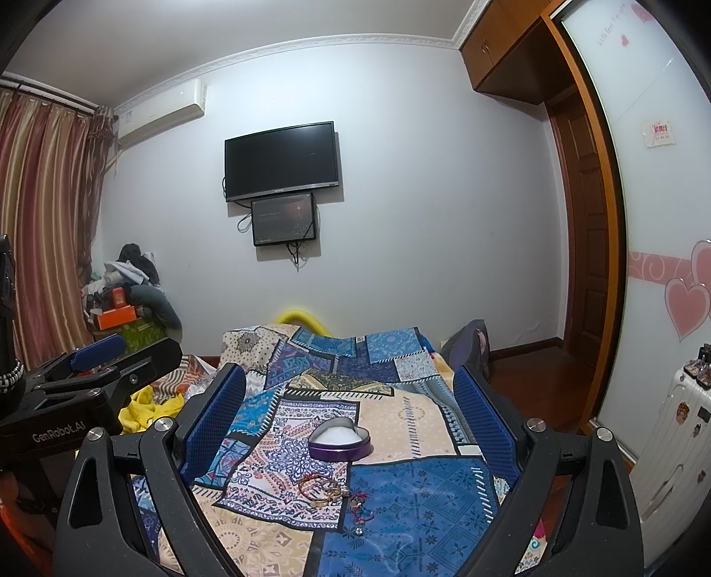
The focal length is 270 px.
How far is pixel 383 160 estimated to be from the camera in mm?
1564

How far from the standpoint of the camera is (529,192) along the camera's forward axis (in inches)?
62.34

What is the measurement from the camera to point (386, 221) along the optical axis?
1.633 meters

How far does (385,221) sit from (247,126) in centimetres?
114.7

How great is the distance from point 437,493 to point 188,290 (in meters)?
1.912

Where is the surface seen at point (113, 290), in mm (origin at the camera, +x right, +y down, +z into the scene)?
(-1431, -19, 1236)

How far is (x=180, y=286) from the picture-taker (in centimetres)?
170.0

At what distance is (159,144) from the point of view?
1516 millimetres

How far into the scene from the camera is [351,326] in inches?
68.80

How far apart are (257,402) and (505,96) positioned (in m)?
2.435

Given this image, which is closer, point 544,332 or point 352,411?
point 352,411

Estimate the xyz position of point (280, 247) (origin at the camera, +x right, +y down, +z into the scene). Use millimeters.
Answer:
(-410, -288, 1662)

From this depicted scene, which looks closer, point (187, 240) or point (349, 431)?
point (349, 431)

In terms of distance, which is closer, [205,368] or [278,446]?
[278,446]

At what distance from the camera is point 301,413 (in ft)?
1.689

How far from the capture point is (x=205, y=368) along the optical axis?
3.569 ft

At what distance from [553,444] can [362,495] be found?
1.060 ft

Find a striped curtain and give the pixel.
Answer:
(42,222)
